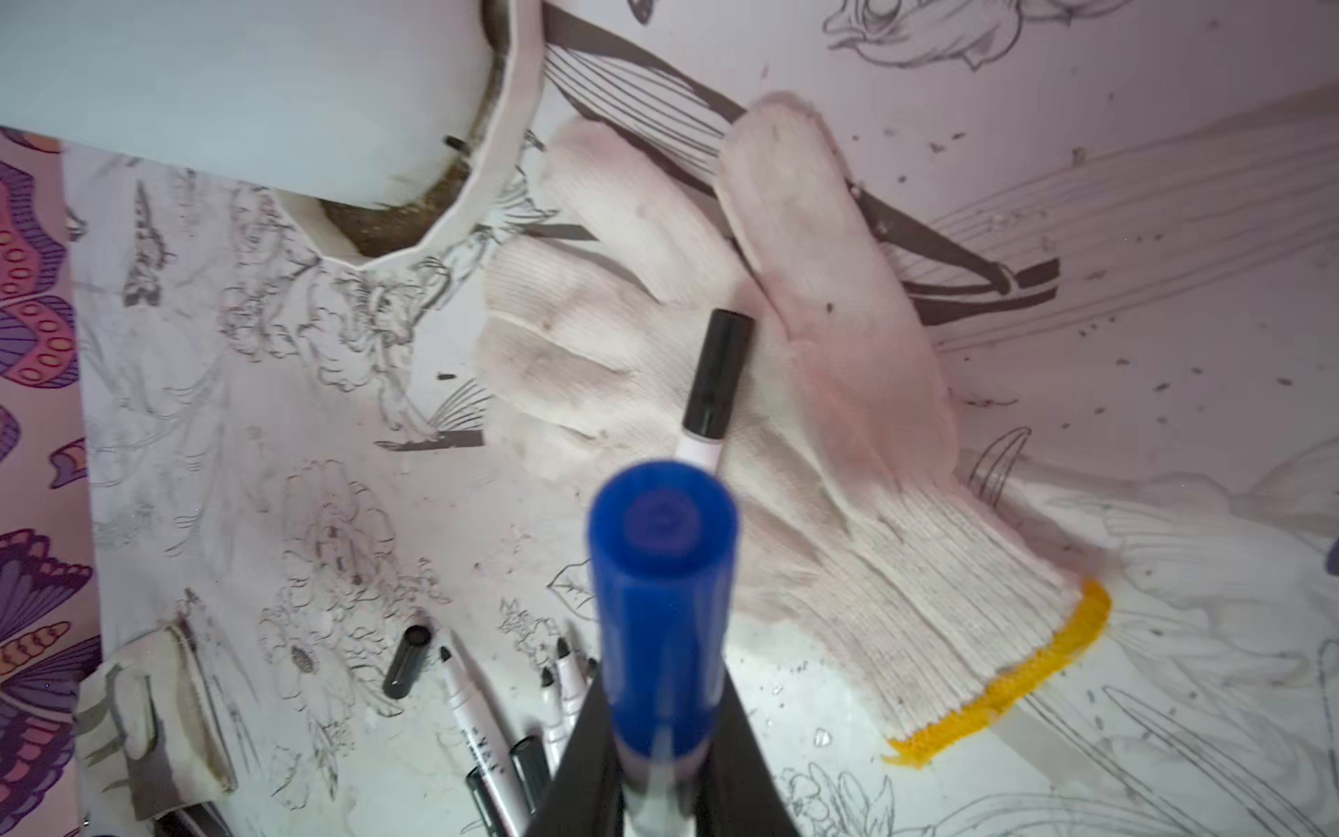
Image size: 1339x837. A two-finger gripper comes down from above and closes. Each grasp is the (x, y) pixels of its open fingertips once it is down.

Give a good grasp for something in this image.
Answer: [[393, 634], [438, 683]]

